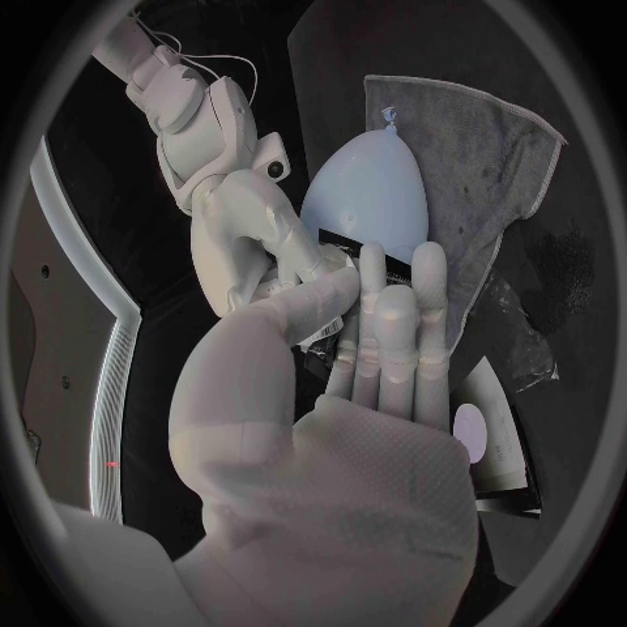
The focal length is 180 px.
Q1. What's the distance from my viewpoint to the point at column 444, row 196 (millimetres)? Number only.
A1. 170

Q2. Tell me how far into the scene the point at column 413, row 135 sits, measured from the camera. Answer in millimetres. Number only.
A2. 175

Q3. please estimate depth for the point at column 436, row 173
Answer in millimetres. Number only.
A3. 167

Q4. From the camera, how far is the point at column 447, row 169 (millimetres)? Number only.
A4. 149

Q5. which one is more distant the point at column 464, row 264 or the point at column 156, row 303
A5. point at column 156, row 303

